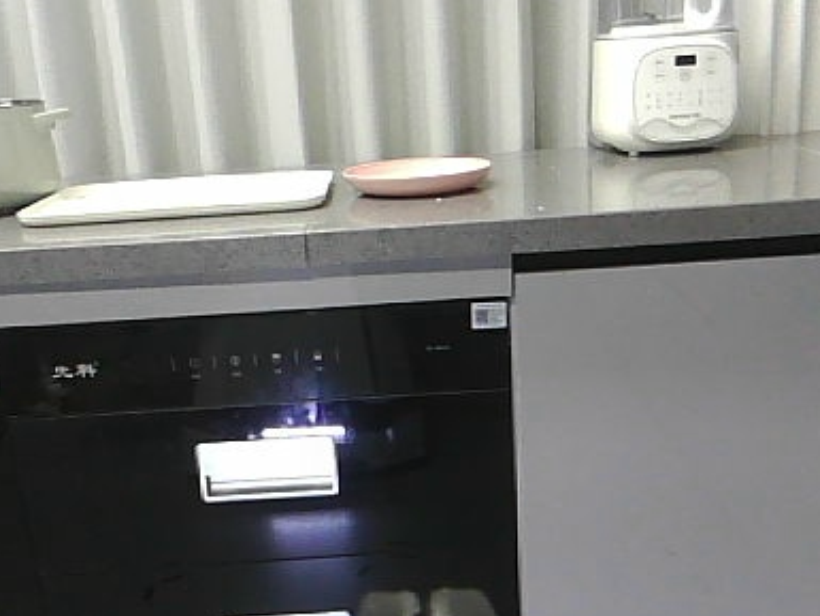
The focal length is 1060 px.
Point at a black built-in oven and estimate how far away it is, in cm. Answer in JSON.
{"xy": [235, 476], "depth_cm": 126.6}
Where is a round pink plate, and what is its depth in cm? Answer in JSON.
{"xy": [363, 177], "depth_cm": 134.1}
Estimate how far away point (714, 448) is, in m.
1.24
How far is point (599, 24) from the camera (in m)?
1.69
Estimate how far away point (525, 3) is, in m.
1.67
